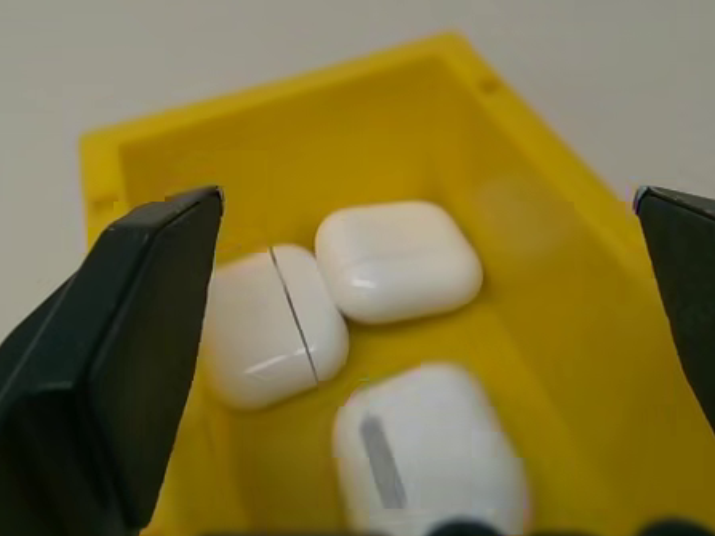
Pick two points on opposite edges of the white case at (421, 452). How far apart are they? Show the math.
Real span ~ 4.4 cm
Opposite edges: (335, 457), (512, 447)
Span in the image = sqrt((512 - 335)**2 + (457 - 447)**2) = 177 px
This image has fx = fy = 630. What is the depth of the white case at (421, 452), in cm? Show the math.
Distance = focal length * real span / span in the image = 630 * 4.4 / 177 = 15.7 cm
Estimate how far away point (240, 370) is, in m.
0.17
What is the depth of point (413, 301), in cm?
18.0
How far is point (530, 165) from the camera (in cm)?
15.7
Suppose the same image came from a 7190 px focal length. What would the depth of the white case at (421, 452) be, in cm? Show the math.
Distance = focal length * real span / span in the image = 7190 * 4.4 / 177 = 178.7 cm
